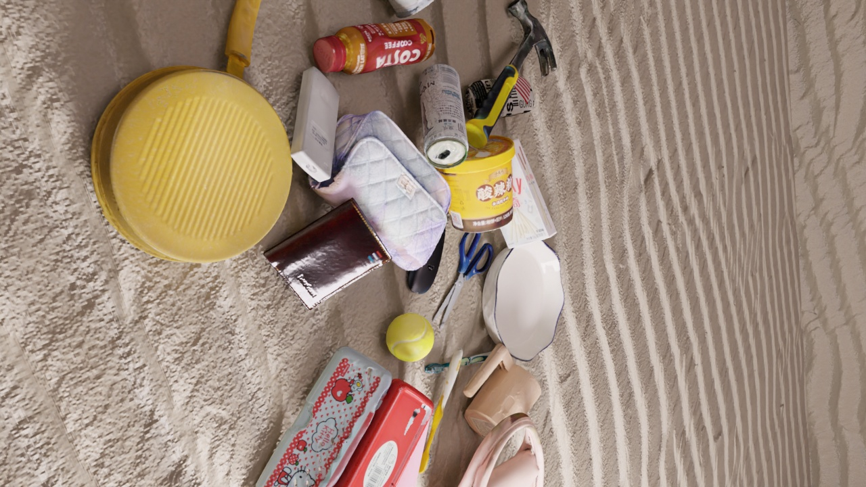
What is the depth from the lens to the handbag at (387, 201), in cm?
79.4
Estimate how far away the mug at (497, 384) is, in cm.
98.0
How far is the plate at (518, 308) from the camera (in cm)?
105.2
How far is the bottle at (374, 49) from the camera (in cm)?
78.4
